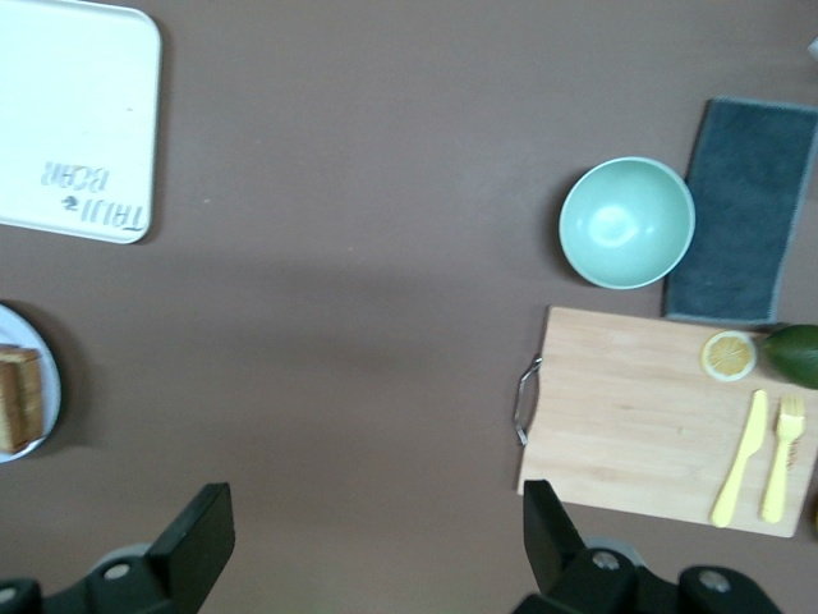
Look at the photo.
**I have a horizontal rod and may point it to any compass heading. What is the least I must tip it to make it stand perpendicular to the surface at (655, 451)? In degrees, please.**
Approx. 89 degrees

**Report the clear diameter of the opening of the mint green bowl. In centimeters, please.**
Approx. 12.3 centimetres

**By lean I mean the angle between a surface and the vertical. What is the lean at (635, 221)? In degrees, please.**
Approx. 72 degrees

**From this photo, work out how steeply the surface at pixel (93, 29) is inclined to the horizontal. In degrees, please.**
Approx. 1 degree

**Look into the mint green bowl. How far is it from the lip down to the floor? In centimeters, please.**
Approx. 4.3 centimetres

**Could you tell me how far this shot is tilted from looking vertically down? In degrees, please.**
Approx. 11 degrees

